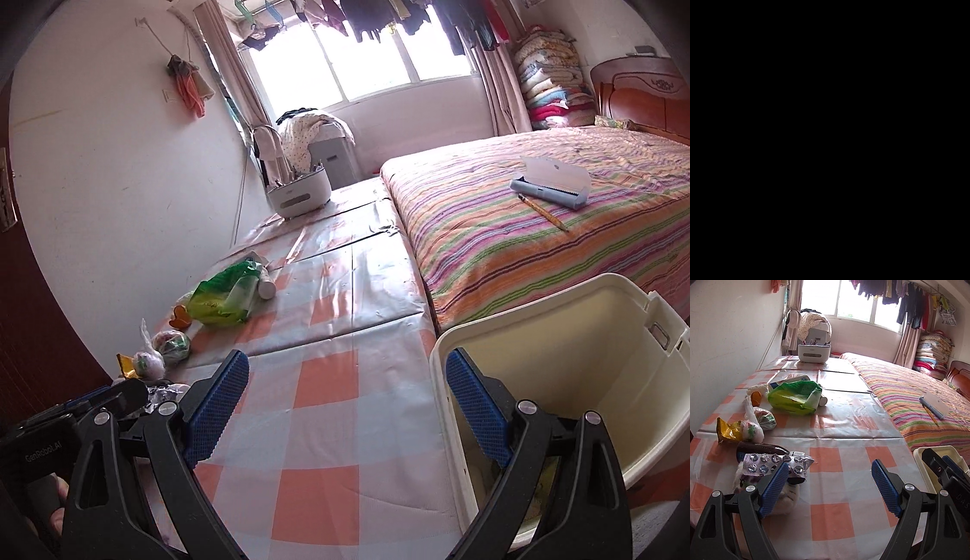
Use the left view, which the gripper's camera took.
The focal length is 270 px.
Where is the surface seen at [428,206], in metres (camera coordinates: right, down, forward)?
(0.169, -0.156, 0.508)

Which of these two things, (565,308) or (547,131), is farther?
(547,131)

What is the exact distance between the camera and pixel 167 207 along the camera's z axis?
816mm

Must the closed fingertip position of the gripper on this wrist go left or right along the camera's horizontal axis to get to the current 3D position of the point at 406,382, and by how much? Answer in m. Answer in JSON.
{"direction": "right", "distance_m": 0.043}

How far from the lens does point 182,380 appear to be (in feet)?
0.924

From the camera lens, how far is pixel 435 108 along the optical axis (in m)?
2.146

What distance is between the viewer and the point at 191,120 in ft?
3.236

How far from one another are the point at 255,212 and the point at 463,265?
141.3cm

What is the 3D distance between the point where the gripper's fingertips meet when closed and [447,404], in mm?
75

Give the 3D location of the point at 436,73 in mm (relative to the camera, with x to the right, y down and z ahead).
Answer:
(935, -2169, 1993)

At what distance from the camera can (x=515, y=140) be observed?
914mm

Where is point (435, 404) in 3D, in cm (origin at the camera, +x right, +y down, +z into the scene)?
(6.0, 8.1, 15.7)

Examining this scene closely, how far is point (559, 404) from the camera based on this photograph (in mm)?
222

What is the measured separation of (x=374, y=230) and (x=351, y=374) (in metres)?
0.330

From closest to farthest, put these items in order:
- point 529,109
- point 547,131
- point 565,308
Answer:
point 565,308 → point 547,131 → point 529,109

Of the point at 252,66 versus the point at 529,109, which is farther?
the point at 252,66

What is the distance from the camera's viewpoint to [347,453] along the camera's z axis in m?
0.148

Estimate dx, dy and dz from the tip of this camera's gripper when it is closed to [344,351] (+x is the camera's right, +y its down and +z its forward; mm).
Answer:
(-3, 26, 109)

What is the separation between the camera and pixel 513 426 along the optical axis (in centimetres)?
6.1

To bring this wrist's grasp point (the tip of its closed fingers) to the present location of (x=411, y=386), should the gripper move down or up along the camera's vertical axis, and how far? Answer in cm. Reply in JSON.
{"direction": "down", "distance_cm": 3.9}

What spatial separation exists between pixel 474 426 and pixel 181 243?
1.056 metres

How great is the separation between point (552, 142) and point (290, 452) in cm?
125.2

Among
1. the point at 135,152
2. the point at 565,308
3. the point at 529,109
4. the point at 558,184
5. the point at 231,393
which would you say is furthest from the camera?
the point at 529,109

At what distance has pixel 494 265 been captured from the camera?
270 mm

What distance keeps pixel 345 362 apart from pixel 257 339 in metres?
0.136

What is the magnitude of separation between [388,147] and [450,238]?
2.418 m

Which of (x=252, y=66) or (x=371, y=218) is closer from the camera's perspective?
(x=371, y=218)
